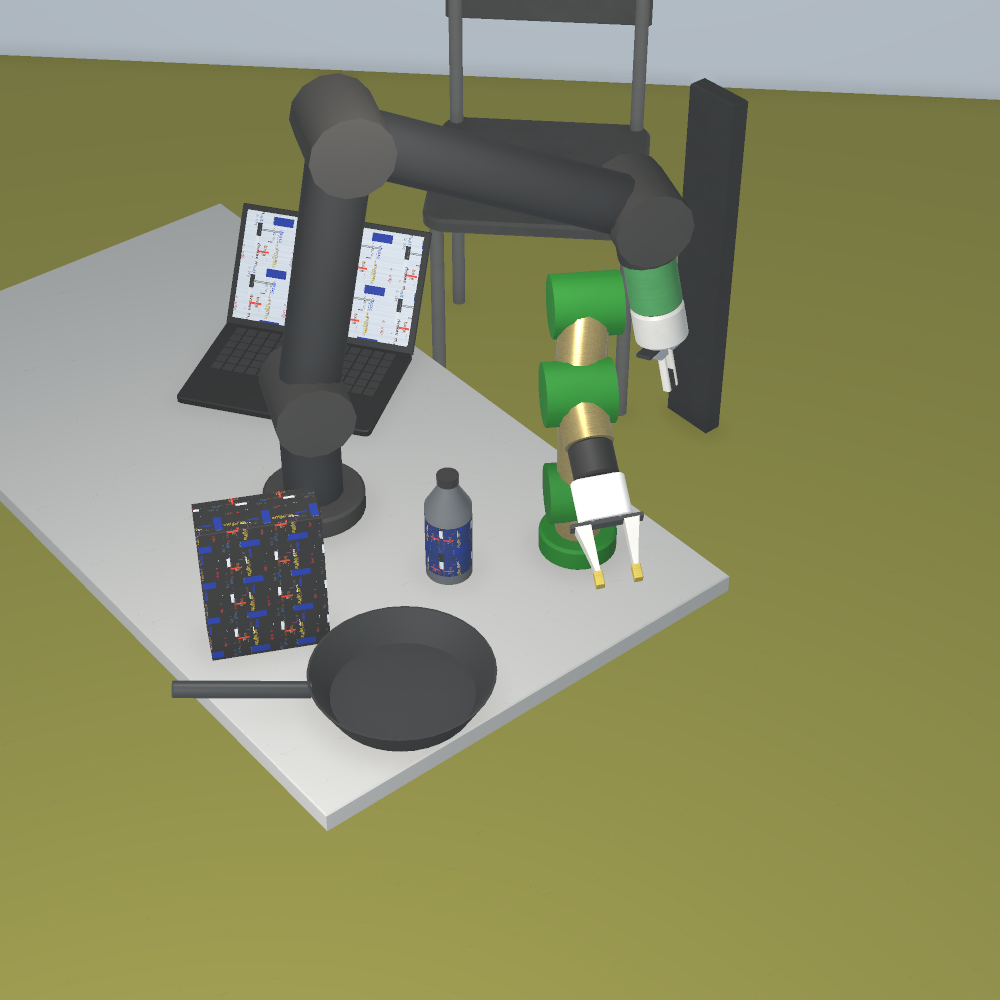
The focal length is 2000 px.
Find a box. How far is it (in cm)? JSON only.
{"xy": [262, 572], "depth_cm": 251.3}
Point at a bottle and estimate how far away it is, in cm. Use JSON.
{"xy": [448, 530], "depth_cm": 264.0}
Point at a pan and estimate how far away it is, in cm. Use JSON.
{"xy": [385, 678], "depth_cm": 256.0}
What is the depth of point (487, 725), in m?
2.517
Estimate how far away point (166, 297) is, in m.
3.232
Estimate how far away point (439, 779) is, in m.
3.404
